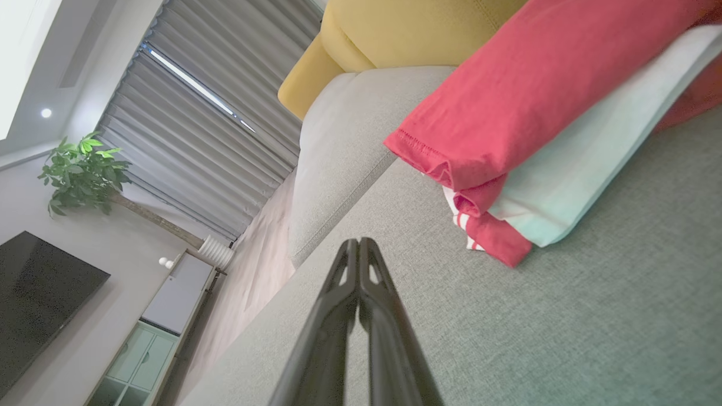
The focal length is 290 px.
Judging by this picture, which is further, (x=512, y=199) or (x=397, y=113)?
(x=397, y=113)

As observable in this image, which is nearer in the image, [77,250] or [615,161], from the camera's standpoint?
[615,161]

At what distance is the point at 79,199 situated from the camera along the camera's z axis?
263.5cm

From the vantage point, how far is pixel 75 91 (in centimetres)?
299.8

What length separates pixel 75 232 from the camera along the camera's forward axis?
8.207ft

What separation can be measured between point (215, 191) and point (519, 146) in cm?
408.3

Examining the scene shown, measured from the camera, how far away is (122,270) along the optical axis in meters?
2.546

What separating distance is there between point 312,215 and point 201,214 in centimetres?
375.6

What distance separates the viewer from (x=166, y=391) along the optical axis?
6.839 ft

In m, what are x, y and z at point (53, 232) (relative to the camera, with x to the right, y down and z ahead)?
(-2.679, 0.249, 2.363)

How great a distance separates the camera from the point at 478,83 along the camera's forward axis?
19.6 cm

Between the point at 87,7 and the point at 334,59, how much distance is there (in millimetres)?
2241

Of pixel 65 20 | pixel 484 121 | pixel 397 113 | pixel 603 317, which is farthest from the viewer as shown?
pixel 65 20

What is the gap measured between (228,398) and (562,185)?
0.408 metres

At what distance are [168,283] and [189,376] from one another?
866 millimetres

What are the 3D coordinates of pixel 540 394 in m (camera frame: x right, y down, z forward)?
(0.078, 0.083, 0.119)

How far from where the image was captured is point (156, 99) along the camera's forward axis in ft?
10.661

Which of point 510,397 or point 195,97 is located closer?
point 510,397

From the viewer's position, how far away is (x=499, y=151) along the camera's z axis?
0.510ft

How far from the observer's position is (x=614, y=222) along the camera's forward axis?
0.140m

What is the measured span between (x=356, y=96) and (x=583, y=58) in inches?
36.99

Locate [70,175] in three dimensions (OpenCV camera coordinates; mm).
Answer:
(-2648, -259, 2528)

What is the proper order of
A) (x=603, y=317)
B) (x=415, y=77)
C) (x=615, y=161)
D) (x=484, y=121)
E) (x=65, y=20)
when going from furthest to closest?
(x=65, y=20) → (x=415, y=77) → (x=484, y=121) → (x=615, y=161) → (x=603, y=317)
